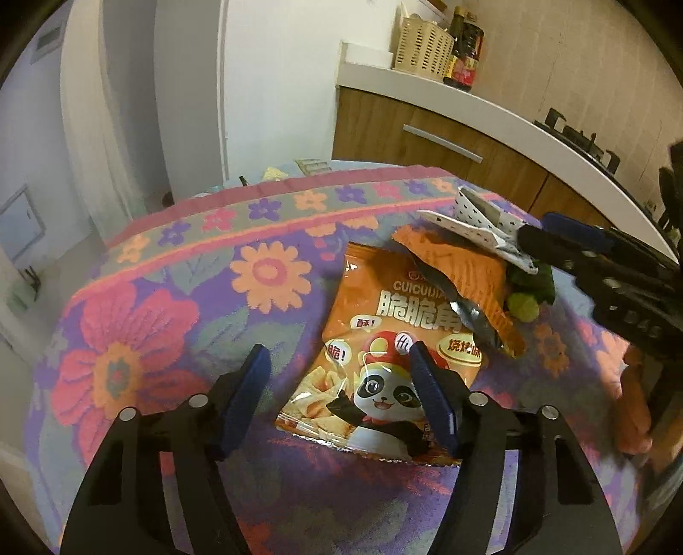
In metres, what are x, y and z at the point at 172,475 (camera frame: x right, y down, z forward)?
(-0.077, 0.088, 0.076)

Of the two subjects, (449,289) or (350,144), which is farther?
(350,144)

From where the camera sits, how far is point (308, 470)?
91 mm

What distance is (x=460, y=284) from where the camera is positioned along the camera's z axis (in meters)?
0.11

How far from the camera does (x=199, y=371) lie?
112 millimetres

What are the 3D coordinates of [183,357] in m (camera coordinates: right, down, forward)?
(-0.082, 0.039, 0.114)

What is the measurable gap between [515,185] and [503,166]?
35 mm

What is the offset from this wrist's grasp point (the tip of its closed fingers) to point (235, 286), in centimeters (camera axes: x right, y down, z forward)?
(-6.2, -3.2, 1.6)

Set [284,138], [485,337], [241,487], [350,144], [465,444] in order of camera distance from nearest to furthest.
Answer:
[465,444] → [241,487] → [485,337] → [284,138] → [350,144]

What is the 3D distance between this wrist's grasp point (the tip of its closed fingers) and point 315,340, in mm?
14

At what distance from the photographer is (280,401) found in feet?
0.36

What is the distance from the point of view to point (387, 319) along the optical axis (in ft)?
0.43

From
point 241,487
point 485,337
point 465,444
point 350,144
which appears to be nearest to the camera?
point 465,444

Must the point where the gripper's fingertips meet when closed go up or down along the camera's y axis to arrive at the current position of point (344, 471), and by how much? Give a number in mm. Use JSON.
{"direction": "down", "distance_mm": 47}

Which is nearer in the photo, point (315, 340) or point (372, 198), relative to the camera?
point (315, 340)

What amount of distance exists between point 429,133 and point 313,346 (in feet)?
1.28

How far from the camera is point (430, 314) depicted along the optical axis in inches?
5.07

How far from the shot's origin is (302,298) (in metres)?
0.15

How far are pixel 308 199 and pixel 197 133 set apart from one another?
291 mm

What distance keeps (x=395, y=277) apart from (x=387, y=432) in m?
0.08

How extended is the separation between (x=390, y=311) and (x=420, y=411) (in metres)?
0.05

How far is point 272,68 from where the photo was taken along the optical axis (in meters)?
0.27

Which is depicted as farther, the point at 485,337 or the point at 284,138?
the point at 284,138

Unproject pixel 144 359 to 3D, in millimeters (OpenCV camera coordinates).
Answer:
(-107, 42, 108)

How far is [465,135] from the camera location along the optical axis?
328 millimetres

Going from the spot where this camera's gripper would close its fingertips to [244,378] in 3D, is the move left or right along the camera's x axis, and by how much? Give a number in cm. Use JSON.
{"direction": "left", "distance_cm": 3.5}

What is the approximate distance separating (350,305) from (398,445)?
72 millimetres
